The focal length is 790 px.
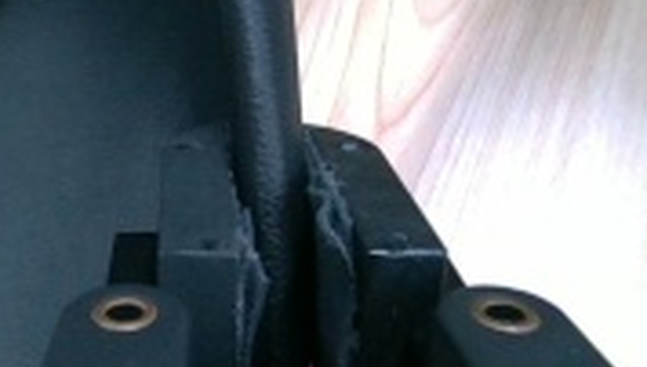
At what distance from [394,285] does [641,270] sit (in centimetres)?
13.4

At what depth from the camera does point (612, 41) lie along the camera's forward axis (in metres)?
0.215

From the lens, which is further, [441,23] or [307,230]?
[441,23]

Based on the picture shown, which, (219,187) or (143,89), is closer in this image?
(219,187)

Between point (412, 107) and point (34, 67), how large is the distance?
0.275 ft

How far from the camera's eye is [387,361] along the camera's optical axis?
80 mm

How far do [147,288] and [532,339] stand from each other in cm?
3.5

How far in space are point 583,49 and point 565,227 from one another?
1.92 inches

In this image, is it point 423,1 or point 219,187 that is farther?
point 423,1

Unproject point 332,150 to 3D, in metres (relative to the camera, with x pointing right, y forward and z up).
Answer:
(0.001, 0.101, 0.004)

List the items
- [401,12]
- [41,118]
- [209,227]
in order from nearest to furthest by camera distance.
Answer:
[209,227] → [41,118] → [401,12]

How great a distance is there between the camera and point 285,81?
0.098m

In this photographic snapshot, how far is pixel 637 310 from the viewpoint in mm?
191

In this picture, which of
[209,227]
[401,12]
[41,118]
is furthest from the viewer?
[401,12]

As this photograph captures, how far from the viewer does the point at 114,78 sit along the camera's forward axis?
0.150 metres

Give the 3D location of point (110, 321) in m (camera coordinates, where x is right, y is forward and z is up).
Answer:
(-0.020, 0.070, -0.013)

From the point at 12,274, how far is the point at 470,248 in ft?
0.318

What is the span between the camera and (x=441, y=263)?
79mm

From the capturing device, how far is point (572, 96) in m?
0.204

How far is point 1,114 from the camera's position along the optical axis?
0.460 ft

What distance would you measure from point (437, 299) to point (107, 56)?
96 millimetres

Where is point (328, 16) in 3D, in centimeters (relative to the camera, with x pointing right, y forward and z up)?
(0.0, 18.2, 3.8)

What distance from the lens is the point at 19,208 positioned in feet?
0.440
